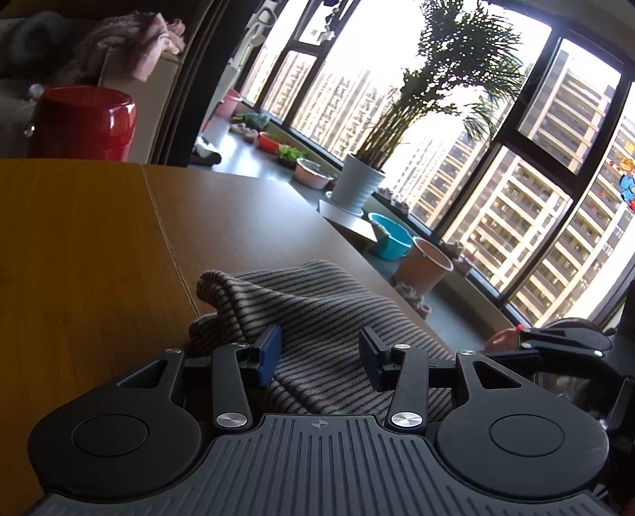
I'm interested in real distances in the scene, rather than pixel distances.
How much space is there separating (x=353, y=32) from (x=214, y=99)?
1.802 m

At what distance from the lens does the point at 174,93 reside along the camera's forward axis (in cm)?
86.1

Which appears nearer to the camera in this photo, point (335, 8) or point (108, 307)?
point (108, 307)

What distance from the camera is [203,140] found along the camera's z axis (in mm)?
1832

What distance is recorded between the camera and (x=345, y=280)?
0.651 feet

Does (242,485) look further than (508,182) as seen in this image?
No

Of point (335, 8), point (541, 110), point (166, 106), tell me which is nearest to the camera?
point (166, 106)

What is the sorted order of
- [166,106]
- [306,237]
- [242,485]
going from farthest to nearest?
[166,106]
[306,237]
[242,485]

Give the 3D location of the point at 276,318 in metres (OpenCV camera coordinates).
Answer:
(-0.021, 0.028, 0.149)

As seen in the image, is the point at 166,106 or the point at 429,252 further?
the point at 429,252

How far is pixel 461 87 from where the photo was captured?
160.6cm

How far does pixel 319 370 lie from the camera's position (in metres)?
0.138

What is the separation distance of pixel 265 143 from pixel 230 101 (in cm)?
109.9

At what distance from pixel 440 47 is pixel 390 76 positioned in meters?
0.643

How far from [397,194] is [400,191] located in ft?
0.120

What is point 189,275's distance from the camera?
23.3cm

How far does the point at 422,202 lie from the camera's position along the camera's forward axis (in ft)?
6.999

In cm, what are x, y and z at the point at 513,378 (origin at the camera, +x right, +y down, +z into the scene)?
(5.6, 3.3, 6.7)

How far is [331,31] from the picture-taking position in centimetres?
238.8

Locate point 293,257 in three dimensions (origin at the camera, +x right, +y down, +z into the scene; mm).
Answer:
(-27, -6, 335)

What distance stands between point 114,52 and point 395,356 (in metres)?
0.919

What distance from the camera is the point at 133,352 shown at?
0.503 ft

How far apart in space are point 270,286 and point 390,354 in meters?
0.084
